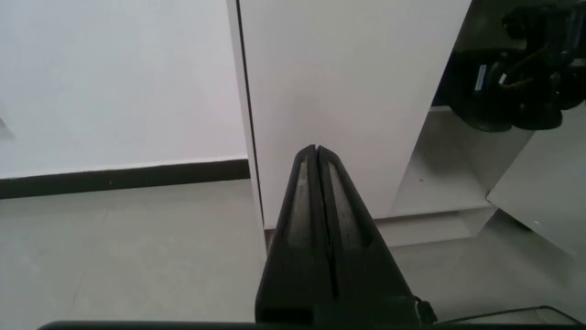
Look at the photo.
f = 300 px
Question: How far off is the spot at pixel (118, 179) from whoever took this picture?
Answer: Approx. 83.4cm.

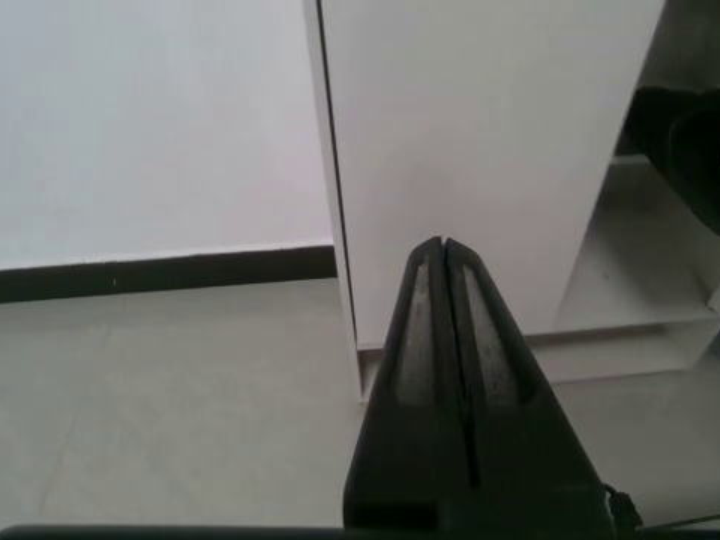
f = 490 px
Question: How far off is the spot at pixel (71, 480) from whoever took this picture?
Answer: Approx. 72.3cm.

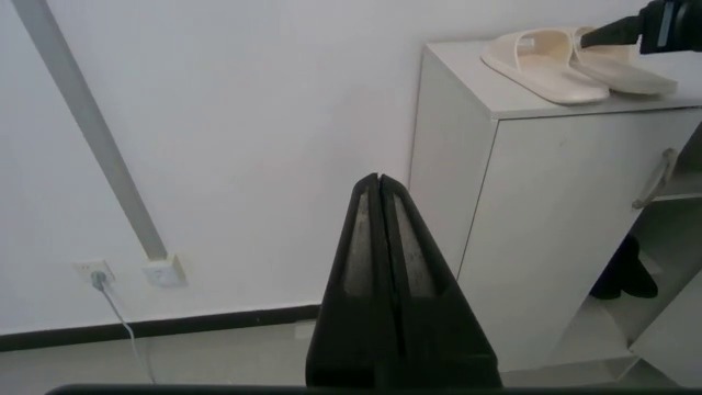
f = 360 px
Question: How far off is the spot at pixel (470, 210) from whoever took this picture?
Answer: Approx. 52.2cm.

